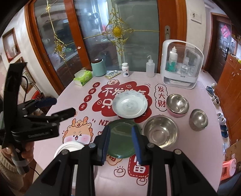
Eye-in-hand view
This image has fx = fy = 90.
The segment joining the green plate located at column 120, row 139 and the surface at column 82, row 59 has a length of 76 cm.
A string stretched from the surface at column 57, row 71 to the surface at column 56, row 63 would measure 14 cm.
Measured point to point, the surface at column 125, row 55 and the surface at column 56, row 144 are 77 cm apart.
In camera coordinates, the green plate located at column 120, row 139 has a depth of 37 cm.
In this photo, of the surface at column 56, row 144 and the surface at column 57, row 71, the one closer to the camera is the surface at column 56, row 144.
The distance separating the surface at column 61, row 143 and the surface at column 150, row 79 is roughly 69 cm.
